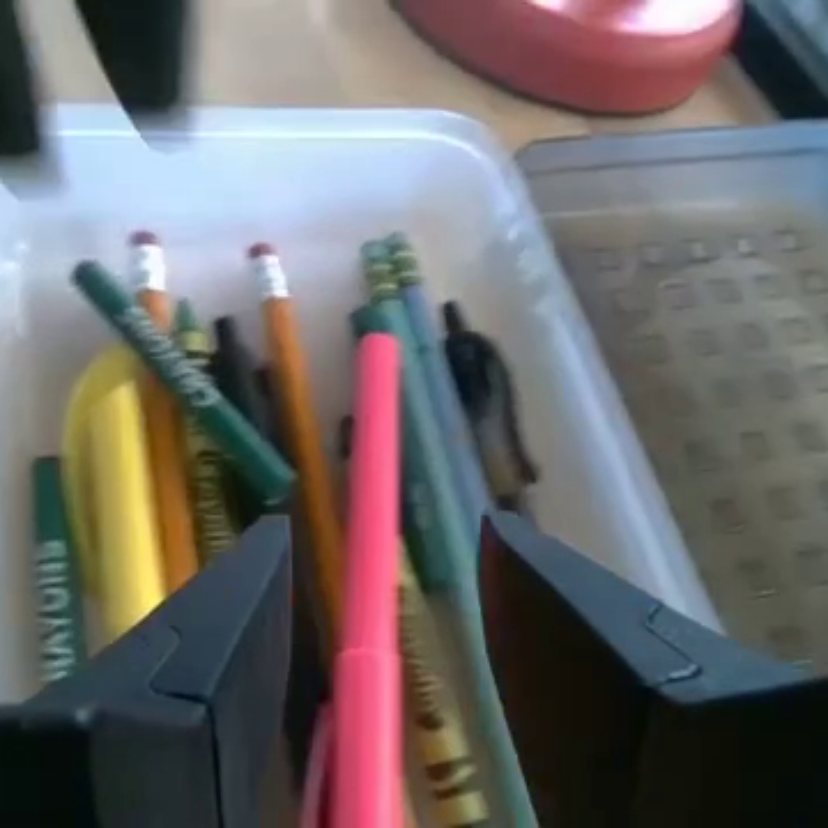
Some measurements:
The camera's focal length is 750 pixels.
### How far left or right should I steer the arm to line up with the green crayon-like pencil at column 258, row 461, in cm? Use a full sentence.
The lateral offset of the green crayon-like pencil at column 258, row 461 from the gripper fingertips is 2.1 cm left.

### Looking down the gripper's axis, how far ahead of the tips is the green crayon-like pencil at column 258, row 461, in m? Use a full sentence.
The axial distance from the jaws to the green crayon-like pencil at column 258, row 461 is 0.051 m.

